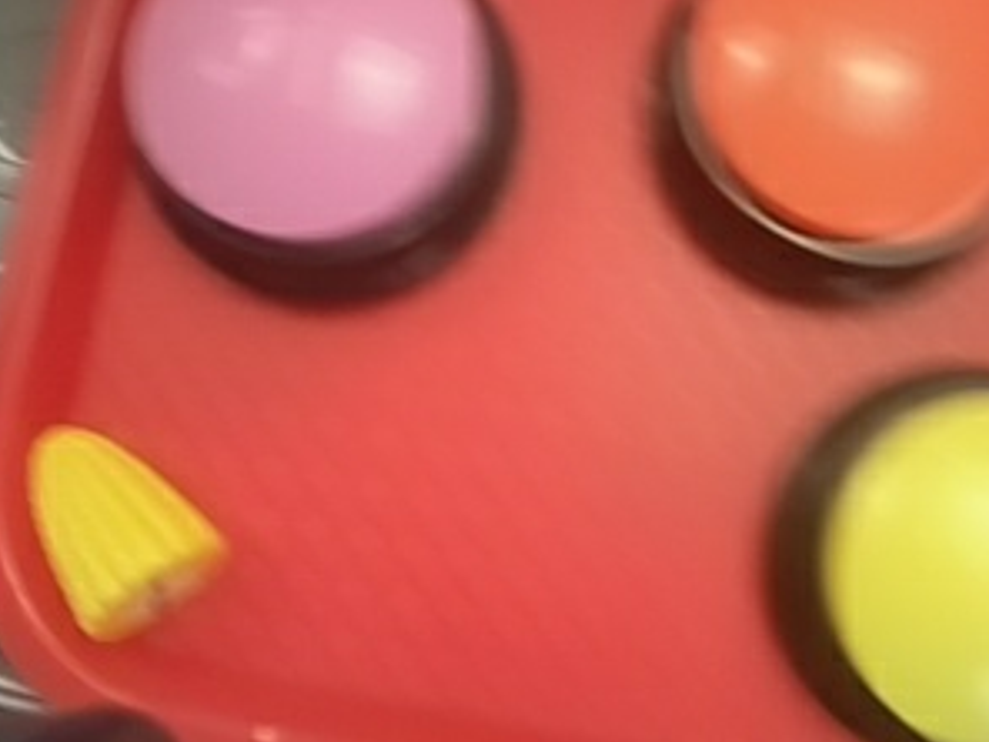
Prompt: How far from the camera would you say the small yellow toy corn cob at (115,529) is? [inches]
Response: Approx. 8.7 inches.

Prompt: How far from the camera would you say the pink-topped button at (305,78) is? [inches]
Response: Approx. 8.7 inches.

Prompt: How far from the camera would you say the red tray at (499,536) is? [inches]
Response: Approx. 9.7 inches.

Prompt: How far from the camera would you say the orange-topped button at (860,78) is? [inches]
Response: Approx. 9.1 inches.

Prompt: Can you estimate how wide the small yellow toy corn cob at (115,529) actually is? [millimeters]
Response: Approx. 31 millimeters.

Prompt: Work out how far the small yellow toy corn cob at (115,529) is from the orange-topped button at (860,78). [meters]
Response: Approx. 0.180 meters.

